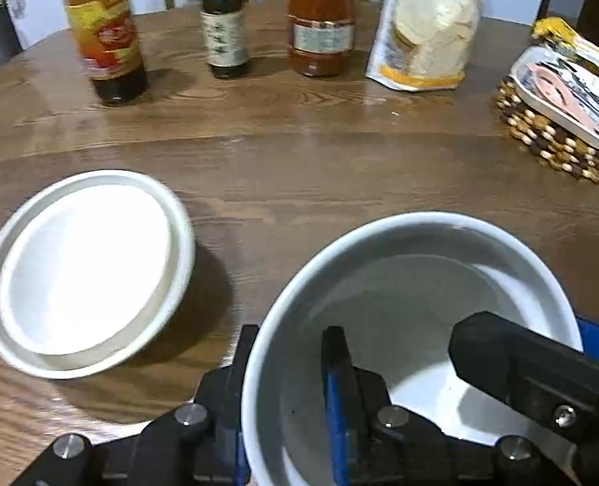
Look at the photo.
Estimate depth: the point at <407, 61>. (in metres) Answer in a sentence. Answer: The point at <407, 61> is at a depth of 0.366 m.
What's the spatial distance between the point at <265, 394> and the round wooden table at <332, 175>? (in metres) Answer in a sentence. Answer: The real-world distance between the point at <265, 394> and the round wooden table at <332, 175> is approximately 0.264 m.
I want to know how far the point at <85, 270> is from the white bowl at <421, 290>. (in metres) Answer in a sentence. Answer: The white bowl at <421, 290> lies at a distance from the point at <85, 270> of about 0.189 m.
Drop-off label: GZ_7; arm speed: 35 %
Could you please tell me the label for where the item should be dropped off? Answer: The drop-off label is GZ_7.
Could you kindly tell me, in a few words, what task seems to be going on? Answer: Picking up or placing a white bowl
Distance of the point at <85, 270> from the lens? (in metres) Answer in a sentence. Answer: In camera coordinates, the point at <85, 270> has a depth of 0.212 m.
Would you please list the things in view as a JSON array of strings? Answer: ["wooden table", "white bowl", "white bowl", "bottle with a red and yellow label", "dark bottle with a pale label", "reddish-orange container with a pale label", "white and orange packet", "beaded basket", "black gripper"]
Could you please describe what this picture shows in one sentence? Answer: A black gripper is at the rim of a white bowl on a wooden table, with another white bowl to the left and bottles, a packet and a beaded basket further back.
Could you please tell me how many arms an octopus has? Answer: An octopus has eight arms.
